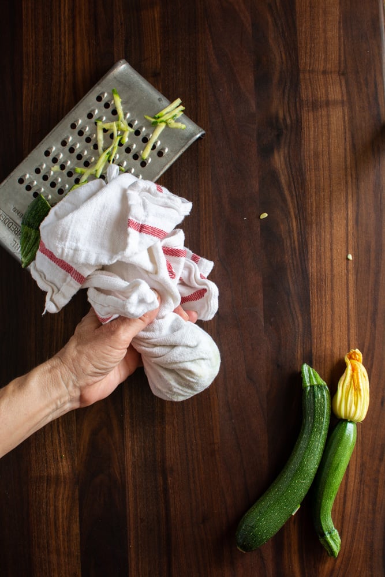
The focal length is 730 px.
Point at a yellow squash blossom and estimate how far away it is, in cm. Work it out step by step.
Pixel: (352, 390)
Edge pixels: (349, 420), (356, 348)
Apparent size = √((356 − 349)² + (420 − 348)²) = 72 px
True size ≈ 7.3 cm
Distance = focal length × true size / apparent size = 730 × 7.3 / 72 = 74.0 cm
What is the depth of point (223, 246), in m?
0.756
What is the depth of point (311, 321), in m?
0.757
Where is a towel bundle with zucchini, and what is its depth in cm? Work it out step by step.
Pixel: (128, 271)
Edge pixels: (71, 191), (211, 382)
Apparent size = √((211 − 71)² + (382 − 191)²) = 237 px
True size ≈ 20.9 cm
Distance = focal length × true size / apparent size = 730 × 20.9 / 237 = 64.4 cm
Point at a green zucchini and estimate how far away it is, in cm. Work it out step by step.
Pixel: (292, 469)
Edge pixels: (253, 549), (327, 386)
Apparent size = √((327 − 253)² + (549 − 386)²) = 179 px
True size ≈ 18.0 cm
Distance = focal length × true size / apparent size = 730 × 18.0 / 179 = 73.4 cm
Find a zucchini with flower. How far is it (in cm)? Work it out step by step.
Pixel: (340, 447)
Edge pixels: (321, 542), (357, 350)
Apparent size = √((357 − 321)² + (542 − 350)²) = 195 px
True size ≈ 19.7 cm
Distance = focal length × true size / apparent size = 730 × 19.7 / 195 = 73.7 cm
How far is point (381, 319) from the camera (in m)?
0.757
